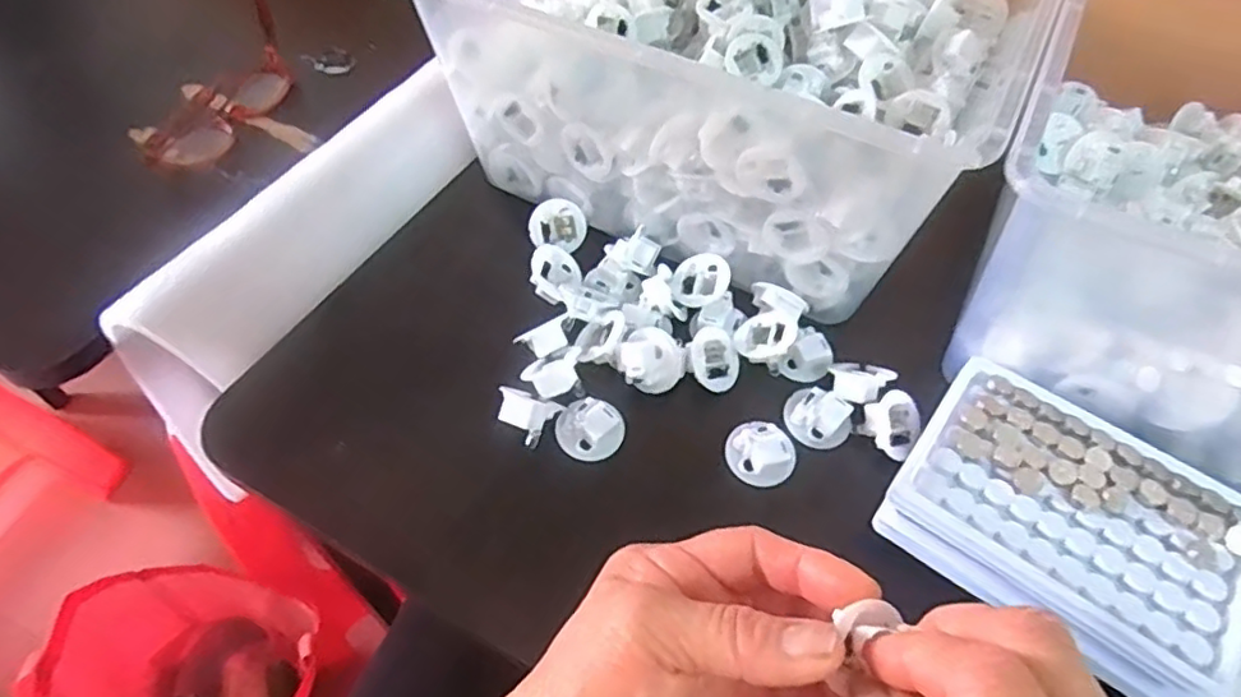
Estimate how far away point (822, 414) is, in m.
0.352
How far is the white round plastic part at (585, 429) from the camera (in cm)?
35.1
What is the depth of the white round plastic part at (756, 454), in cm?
34.6
